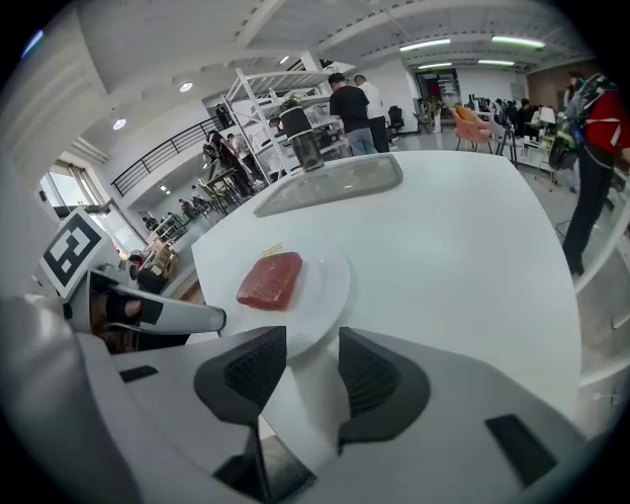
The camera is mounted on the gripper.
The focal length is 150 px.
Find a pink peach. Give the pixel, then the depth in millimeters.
There isn't a pink peach in this view.
